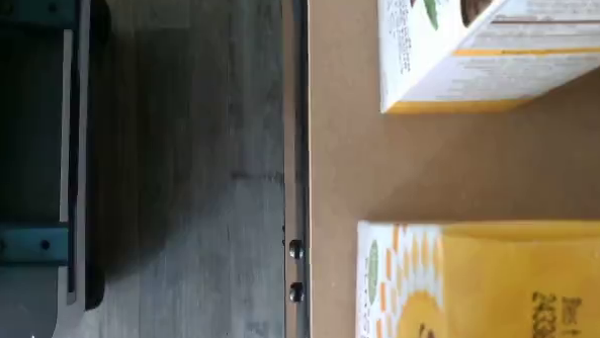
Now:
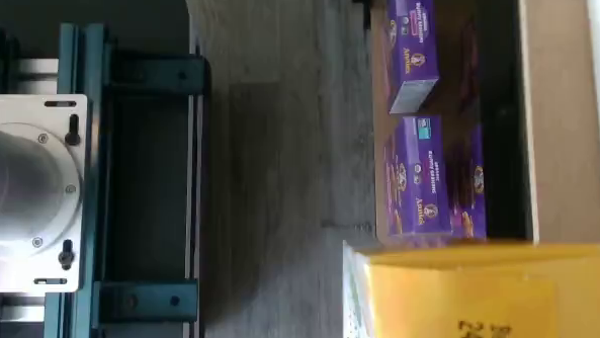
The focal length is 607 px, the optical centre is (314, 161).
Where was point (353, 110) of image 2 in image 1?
[266, 59]
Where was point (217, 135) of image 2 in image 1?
[122, 82]
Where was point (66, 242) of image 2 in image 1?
out of view
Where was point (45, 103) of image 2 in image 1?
out of view
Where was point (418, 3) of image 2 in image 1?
out of view
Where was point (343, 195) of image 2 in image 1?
[254, 146]
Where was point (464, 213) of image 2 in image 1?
hidden
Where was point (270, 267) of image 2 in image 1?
[178, 219]
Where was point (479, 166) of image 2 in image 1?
hidden
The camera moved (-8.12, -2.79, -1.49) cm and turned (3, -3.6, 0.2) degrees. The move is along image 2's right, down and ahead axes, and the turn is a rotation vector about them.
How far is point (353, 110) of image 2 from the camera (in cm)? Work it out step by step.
In image 1: (266, 59)
Lens distortion: small
Corrected for the turn = (266, 59) rotated by (-3, 3.6, -0.2) degrees = (304, 92)
Shift in x = 304 - 353 = -49 px
Pixels from centre = 304 - 314 = -10 px
Depth = (focal length · move right - pixels from centre · move ahead) / shift = (607 · (-8.12) - (-10) · (-1.49)) / (-49) = (-4928.84 - 14.9) / (-49) = -4943.74 / (-49) = 100.9 cm
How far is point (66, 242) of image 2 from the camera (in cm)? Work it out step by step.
In image 1: out of view, so can't triangulate
Depth by eye ≈ 58.3 cm
